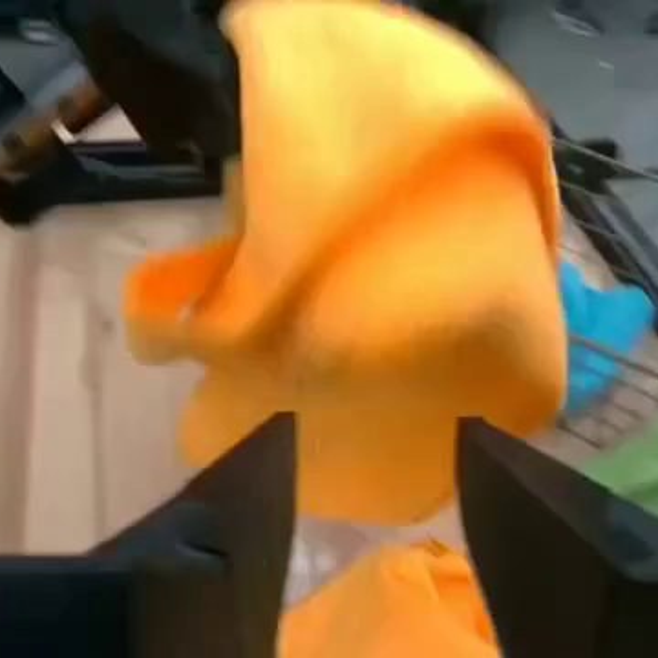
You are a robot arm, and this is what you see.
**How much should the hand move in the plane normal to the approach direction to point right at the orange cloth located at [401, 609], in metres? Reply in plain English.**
To center the orange cloth located at [401, 609] on the tool axis, the gripper moves 0.027 m right and 0.173 m down.

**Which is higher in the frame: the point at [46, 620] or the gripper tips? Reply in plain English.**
The gripper tips are higher in the frame.

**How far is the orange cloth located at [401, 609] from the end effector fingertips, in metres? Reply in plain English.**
The straight-line distance between the gripper tips and the orange cloth located at [401, 609] is 0.216 m.

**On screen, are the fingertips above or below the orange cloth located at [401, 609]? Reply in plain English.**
In the 2D image, the fingertips are above the orange cloth located at [401, 609].

